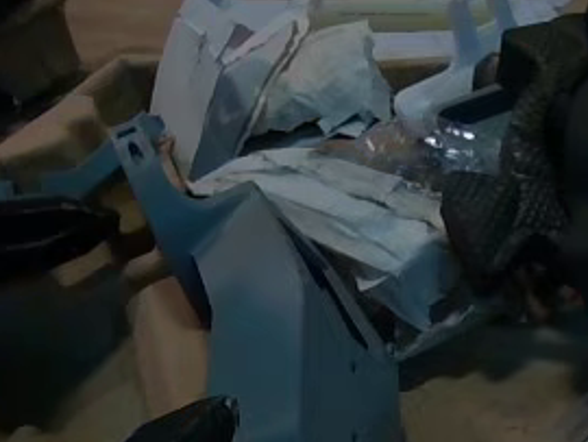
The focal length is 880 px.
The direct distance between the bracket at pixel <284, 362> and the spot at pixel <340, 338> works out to 24mm.
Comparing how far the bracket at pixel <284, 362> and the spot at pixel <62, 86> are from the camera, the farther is the spot at pixel <62, 86>.
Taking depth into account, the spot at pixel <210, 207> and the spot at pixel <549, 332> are 99mm apart.
